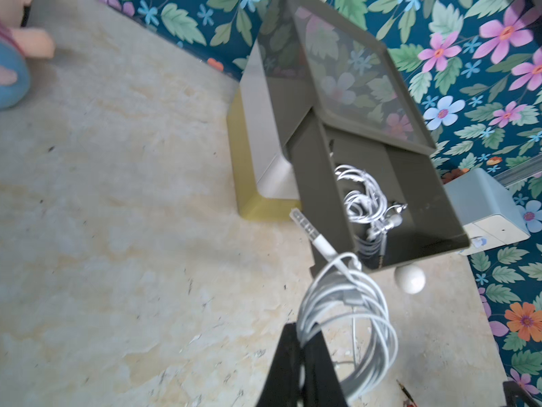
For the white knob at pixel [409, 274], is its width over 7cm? Nope
